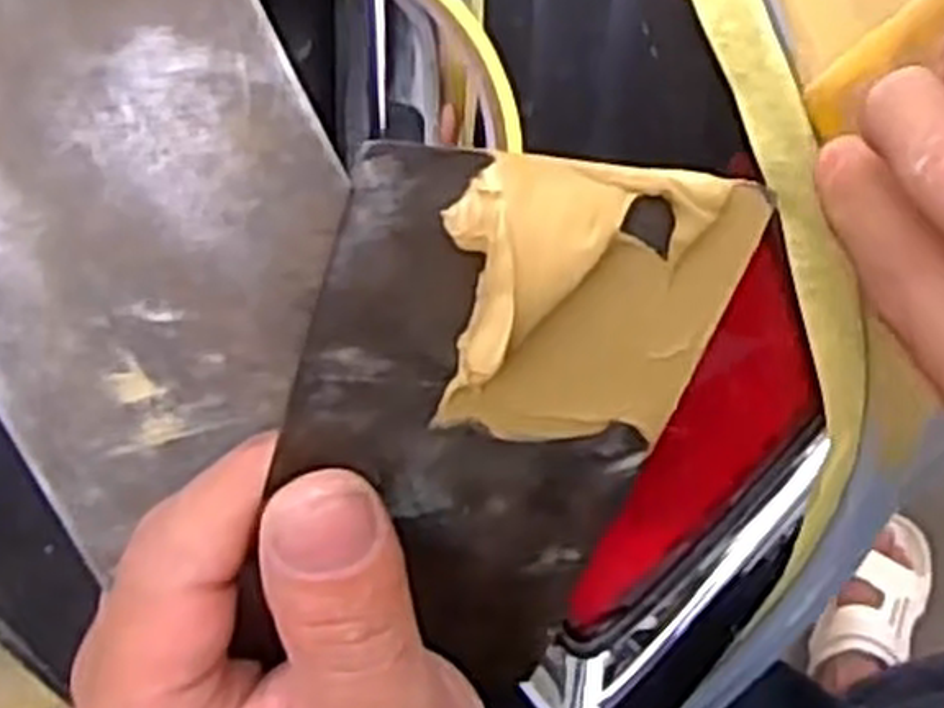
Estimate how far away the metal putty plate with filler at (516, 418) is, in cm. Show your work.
Endpoints: (748, 182), (484, 696)
Real size ≈ 9.9 cm
Size in pixels = √((748 − 484)² + (696 − 182)²) = 578 px
Focal length ≈ 1220 px
Depth = focal length × real size / size in pixels = 1220 × 9.9 / 578 = 20.9 cm
